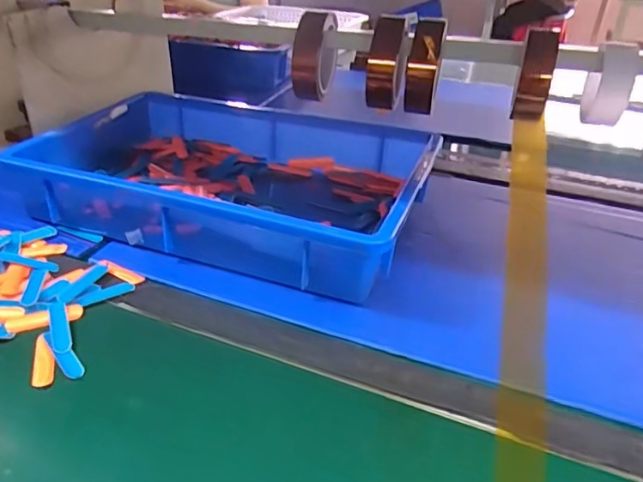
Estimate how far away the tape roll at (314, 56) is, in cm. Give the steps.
Endpoints: (319, 10), (309, 100)
Real size ≈ 10.8 cm
Size in pixels = sqrt((319 - 309)^2 + (100 - 10)^2) = 91 px
Focal length ≈ 560 px
Depth = focal length * real size / size in pixels = 560 * 10.8 / 91 = 66.5 cm
